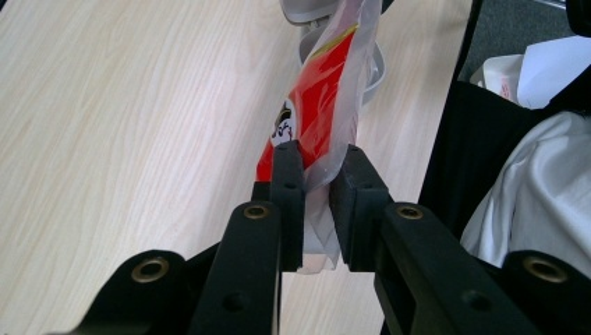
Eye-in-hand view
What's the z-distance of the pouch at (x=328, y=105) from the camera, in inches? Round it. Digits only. 4
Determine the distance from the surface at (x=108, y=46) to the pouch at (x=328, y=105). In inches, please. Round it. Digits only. 16
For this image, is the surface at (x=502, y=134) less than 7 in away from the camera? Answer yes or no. no
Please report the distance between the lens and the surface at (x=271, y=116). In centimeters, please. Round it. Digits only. 37
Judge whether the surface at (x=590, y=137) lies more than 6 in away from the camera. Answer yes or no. yes
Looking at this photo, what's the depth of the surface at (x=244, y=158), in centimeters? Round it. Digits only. 36
